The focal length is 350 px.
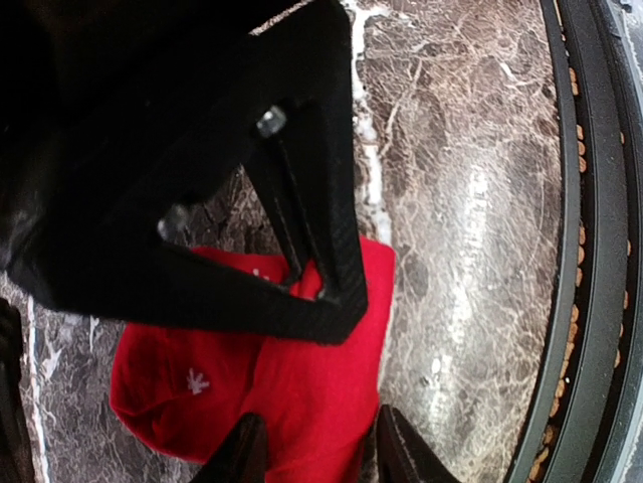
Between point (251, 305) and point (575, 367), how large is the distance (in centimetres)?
12.7

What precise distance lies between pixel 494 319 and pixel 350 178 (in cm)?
7.9

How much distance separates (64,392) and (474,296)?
181mm

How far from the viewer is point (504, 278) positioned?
0.112 m

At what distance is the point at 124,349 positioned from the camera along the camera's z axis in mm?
101

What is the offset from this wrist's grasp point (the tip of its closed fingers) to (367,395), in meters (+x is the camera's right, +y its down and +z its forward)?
(0.014, -0.008, 0.002)

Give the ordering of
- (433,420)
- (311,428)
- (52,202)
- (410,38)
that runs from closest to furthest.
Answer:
1. (52,202)
2. (311,428)
3. (433,420)
4. (410,38)

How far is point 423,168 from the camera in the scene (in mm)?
124

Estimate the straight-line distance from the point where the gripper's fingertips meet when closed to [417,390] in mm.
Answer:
38

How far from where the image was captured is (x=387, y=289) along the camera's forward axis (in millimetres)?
103

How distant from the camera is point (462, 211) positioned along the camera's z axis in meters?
0.119

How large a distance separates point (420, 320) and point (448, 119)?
0.080 meters

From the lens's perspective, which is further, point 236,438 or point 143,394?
point 143,394

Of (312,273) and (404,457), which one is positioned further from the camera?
(312,273)

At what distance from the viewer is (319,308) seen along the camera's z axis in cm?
8.0

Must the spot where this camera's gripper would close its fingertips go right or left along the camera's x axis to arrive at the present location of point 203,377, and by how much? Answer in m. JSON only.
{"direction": "left", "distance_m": 0.040}

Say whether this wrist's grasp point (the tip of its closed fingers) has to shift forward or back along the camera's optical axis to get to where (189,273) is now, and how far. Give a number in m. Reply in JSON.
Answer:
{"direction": "back", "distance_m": 0.041}

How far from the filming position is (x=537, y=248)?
113mm

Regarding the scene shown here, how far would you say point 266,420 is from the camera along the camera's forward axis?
0.091 m

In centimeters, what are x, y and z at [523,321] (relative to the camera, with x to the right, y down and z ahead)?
(7.7, 2.9, 10.8)

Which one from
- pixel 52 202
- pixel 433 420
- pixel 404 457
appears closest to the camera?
pixel 52 202

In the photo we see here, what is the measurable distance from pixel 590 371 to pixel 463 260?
74 mm

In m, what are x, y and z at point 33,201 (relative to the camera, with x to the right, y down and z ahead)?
(-0.030, -0.004, 0.028)

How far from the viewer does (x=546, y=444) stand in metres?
0.101

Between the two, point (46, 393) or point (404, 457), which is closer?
point (404, 457)

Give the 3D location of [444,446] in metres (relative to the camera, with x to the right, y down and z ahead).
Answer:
(0.047, 0.072, 0.103)

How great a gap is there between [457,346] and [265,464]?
0.242 feet
